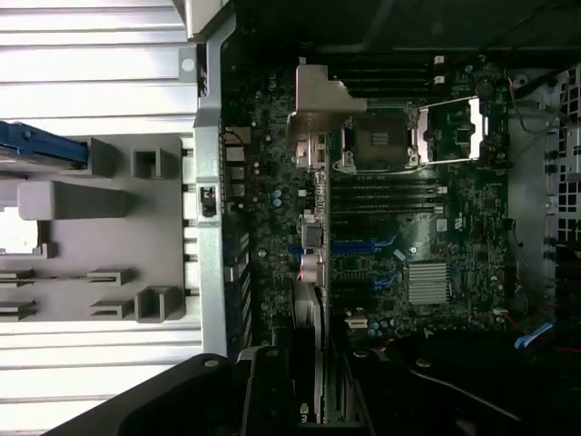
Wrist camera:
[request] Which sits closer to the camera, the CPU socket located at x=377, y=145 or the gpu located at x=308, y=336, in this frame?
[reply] The gpu is closer.
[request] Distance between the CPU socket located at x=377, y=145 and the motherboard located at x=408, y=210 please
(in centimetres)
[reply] It's about 7.8 centimetres.
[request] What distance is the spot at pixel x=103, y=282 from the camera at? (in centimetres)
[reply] It's 37.8 centimetres away.
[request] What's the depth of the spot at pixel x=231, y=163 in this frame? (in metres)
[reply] I'd say 0.359 metres.
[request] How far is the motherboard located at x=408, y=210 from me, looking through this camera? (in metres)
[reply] Roughly 0.387 metres.
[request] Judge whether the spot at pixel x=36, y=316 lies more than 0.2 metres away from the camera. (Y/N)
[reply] Y
